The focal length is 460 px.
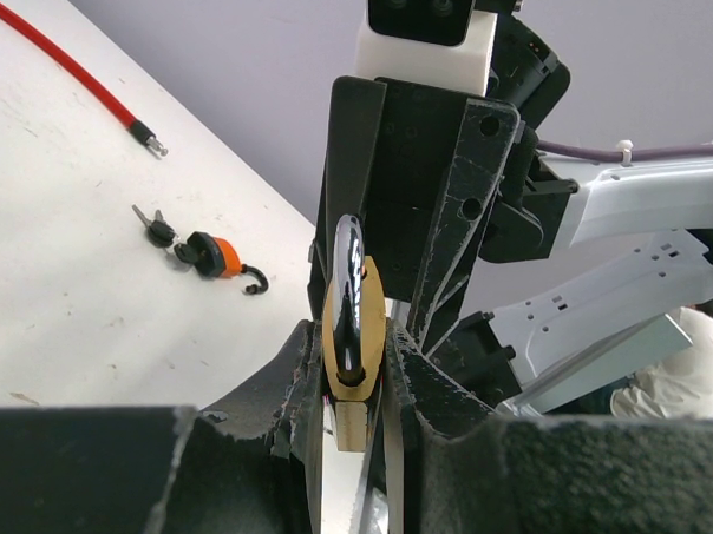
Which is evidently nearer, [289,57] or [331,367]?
[331,367]

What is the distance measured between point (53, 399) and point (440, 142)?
0.257 metres

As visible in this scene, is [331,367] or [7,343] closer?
[331,367]

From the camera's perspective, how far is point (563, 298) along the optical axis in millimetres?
430

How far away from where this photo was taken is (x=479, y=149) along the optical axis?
181mm

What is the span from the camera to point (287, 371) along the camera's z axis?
3.83 inches

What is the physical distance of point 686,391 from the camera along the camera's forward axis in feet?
5.202

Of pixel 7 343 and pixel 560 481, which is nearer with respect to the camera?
pixel 560 481

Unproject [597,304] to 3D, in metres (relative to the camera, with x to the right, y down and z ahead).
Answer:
(0.217, 0.034, 0.413)

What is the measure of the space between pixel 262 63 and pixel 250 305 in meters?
0.395

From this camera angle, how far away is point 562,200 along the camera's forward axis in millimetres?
300

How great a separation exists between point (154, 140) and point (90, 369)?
311 millimetres

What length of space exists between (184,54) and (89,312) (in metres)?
0.501

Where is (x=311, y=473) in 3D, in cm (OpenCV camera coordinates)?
(-0.9, 4.1, 9.1)

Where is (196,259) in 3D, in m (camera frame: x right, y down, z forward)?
(-0.147, -0.006, 0.426)

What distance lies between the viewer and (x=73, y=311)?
31.3cm

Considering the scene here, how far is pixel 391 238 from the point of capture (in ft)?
0.710

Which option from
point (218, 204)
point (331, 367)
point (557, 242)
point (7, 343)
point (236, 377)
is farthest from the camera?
point (218, 204)

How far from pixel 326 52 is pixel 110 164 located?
0.349m

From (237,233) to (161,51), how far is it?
0.351 meters

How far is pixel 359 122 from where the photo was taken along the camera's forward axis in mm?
184

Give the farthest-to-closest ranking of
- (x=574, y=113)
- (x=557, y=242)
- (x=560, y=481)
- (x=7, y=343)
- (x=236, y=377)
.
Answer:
(x=574, y=113) → (x=236, y=377) → (x=557, y=242) → (x=7, y=343) → (x=560, y=481)

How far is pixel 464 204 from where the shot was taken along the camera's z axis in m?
0.184
